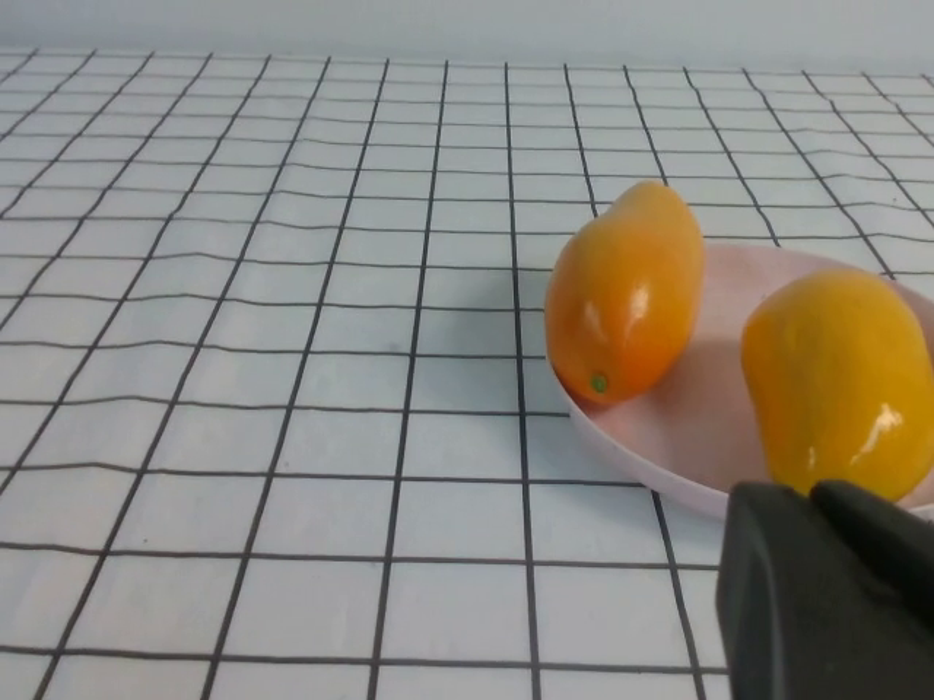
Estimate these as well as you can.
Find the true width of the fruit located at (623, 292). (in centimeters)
approx. 5.9 centimeters
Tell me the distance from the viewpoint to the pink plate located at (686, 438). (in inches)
approx. 13.8 inches
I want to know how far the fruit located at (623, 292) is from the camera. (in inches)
approx. 12.9 inches
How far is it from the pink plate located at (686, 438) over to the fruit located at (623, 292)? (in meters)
approx. 0.067 meters
